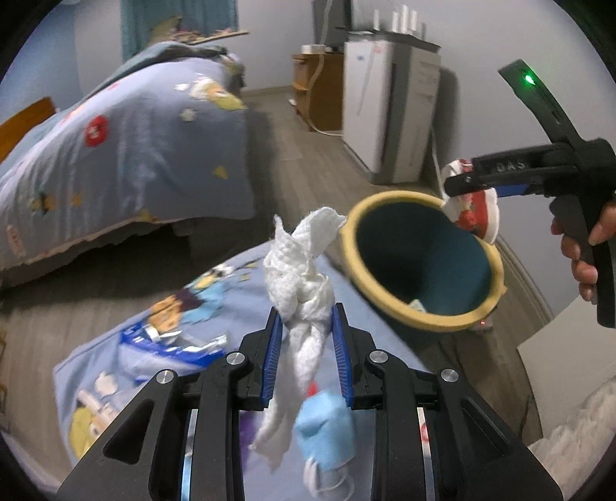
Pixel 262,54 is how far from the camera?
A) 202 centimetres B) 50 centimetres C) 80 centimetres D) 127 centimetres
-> A) 202 centimetres
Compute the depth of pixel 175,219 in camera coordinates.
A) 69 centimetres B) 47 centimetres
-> B) 47 centimetres
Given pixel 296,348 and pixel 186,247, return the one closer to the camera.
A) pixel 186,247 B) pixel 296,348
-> B) pixel 296,348
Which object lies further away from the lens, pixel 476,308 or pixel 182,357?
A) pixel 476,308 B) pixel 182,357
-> A) pixel 476,308
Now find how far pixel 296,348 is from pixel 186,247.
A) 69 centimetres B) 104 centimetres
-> A) 69 centimetres
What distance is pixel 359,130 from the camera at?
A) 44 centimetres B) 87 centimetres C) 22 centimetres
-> B) 87 centimetres
